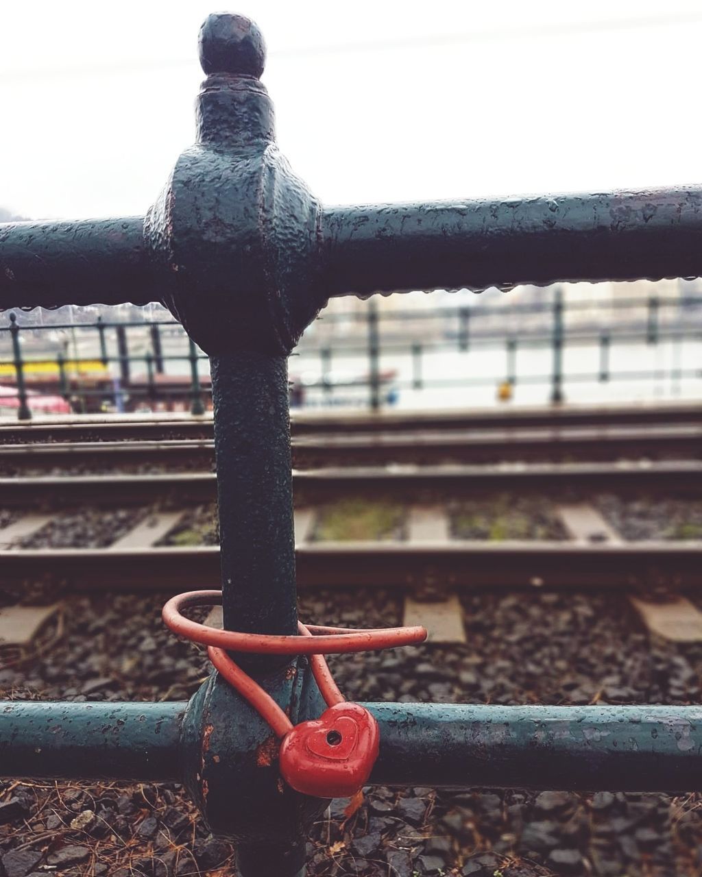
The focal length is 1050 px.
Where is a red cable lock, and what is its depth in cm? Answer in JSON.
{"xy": [312, 741], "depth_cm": 66.4}
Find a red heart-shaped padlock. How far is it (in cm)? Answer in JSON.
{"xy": [331, 752], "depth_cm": 65.8}
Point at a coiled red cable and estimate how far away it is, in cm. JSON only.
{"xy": [280, 645], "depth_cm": 68.1}
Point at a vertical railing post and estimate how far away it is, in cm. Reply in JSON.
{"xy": [254, 495], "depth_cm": 68.5}
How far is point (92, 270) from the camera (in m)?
0.678
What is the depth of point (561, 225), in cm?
65.6
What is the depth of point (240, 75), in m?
0.666
